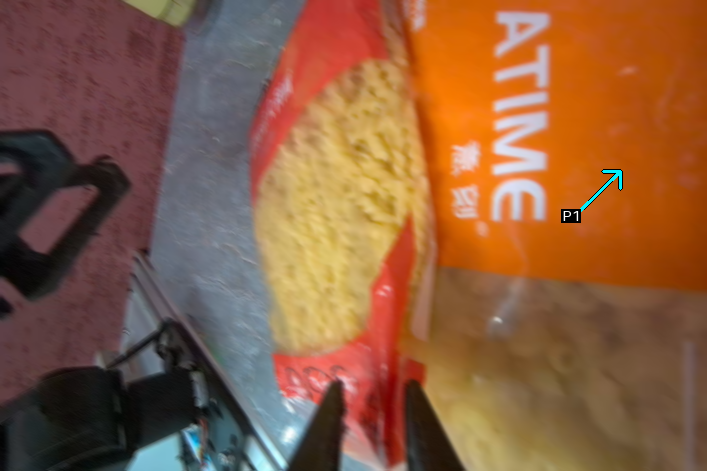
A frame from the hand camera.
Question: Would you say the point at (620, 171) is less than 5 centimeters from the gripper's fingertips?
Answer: nope

